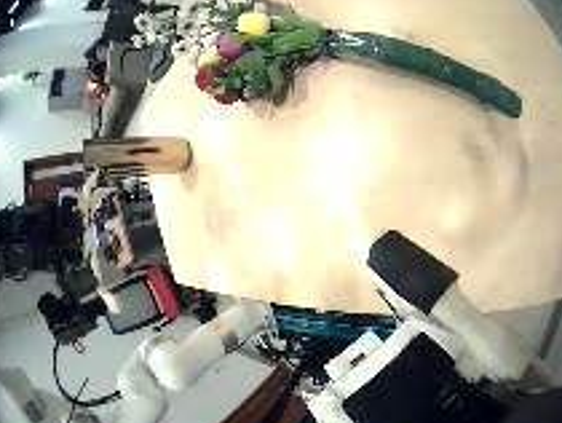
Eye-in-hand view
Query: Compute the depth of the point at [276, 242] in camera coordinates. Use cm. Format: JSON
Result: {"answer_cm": 43.5}
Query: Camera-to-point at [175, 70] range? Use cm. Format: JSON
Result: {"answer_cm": 57.5}
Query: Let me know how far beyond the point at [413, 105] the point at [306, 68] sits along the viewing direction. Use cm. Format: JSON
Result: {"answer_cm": 8.1}
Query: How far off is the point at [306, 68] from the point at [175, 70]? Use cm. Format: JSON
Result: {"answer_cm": 52.9}
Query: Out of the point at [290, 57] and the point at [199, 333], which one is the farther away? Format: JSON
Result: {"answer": "point at [199, 333]"}
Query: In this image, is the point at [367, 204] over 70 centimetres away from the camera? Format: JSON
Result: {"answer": false}
